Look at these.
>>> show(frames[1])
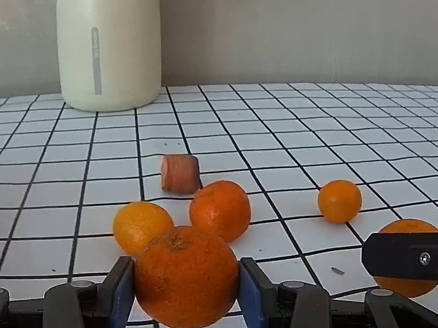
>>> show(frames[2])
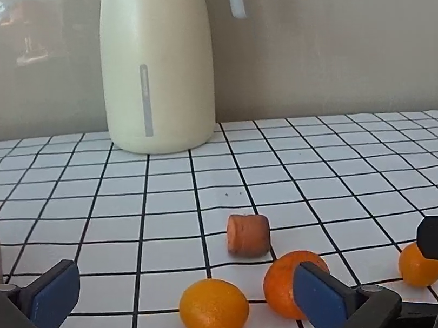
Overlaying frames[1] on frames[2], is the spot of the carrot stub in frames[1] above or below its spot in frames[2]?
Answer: Above
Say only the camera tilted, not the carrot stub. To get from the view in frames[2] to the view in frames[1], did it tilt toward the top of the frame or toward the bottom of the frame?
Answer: Toward the bottom of the frame
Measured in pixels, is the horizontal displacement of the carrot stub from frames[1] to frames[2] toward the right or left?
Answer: Right
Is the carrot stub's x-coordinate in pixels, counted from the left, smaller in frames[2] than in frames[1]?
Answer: No
